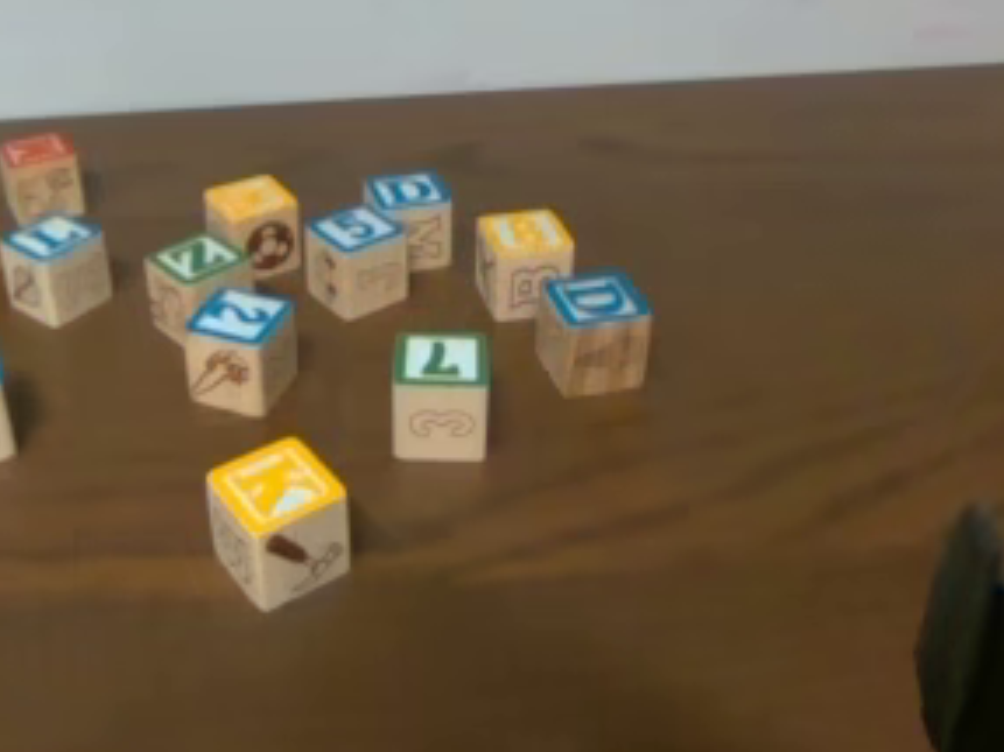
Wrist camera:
If the image were rotated 180 degrees, which side of the cube at [442, 362] would the plain-faced block at [239, 337] be on, right or left? Answer: Right.
If the gripper were directly over the plain-faced block at [239, 337] but should be over the cube at [442, 362], which way should it shift to correct the error, right or left? Answer: Right.
